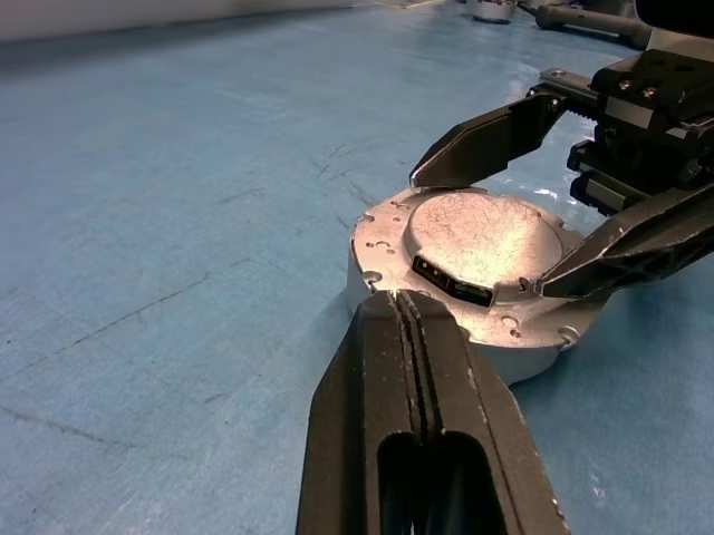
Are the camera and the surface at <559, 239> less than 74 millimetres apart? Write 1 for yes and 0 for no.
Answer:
0
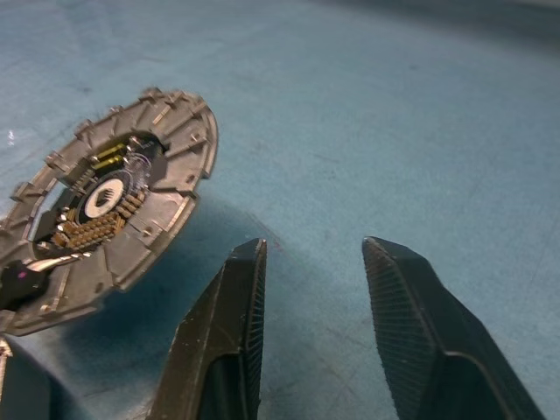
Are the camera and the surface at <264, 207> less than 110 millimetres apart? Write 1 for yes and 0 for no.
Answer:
0
